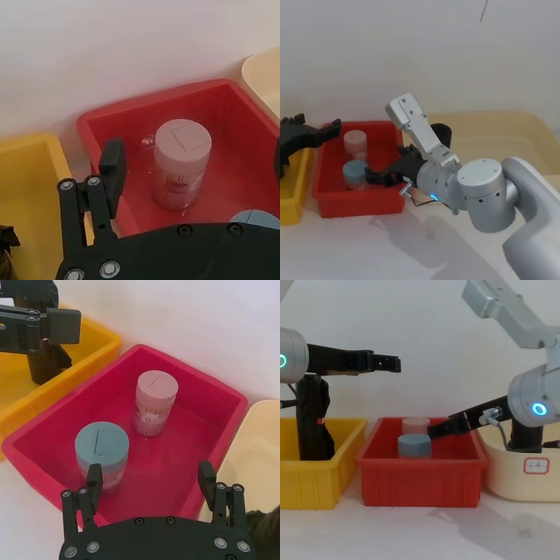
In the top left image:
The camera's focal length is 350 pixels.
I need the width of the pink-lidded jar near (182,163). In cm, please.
About 4.6 centimetres
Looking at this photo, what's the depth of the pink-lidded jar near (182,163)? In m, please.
About 0.295 metres
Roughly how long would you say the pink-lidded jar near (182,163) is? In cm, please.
About 9.0 centimetres
